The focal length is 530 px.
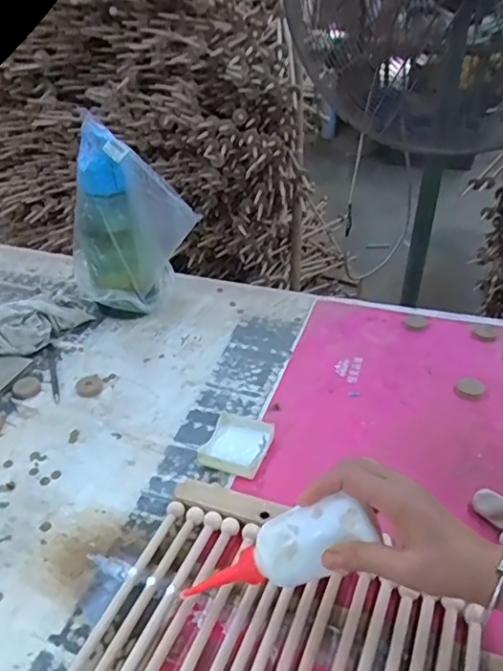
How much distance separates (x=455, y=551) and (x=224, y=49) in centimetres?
120.1

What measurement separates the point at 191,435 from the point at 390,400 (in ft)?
0.870

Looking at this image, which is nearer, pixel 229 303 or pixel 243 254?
pixel 229 303

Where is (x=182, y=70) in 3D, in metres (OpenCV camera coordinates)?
(-0.166, -0.637, 1.283)

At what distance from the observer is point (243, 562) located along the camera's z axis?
0.458m

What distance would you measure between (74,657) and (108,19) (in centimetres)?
132.9

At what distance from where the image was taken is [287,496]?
58.5 centimetres

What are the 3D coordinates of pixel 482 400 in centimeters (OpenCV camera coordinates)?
(29.8, 8.3, 69.0)

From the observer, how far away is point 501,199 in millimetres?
1394

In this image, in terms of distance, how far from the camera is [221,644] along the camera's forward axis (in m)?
0.459

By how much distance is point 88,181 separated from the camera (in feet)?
2.472

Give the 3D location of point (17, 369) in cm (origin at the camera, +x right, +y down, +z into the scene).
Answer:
(-33.0, 4.8, 75.4)

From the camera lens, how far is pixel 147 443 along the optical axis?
2.140ft

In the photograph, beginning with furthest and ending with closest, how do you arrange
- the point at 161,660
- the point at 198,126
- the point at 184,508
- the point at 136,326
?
the point at 198,126 > the point at 136,326 > the point at 184,508 > the point at 161,660

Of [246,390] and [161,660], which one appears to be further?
[246,390]

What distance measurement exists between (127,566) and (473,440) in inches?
16.46

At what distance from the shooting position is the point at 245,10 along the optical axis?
169.1 cm

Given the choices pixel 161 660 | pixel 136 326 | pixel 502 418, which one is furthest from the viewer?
pixel 136 326

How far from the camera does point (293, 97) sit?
4.301 ft

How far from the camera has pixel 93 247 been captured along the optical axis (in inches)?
31.13

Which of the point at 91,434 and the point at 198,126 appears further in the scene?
the point at 198,126

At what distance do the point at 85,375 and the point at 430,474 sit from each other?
18.79 inches

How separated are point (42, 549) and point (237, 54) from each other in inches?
44.08
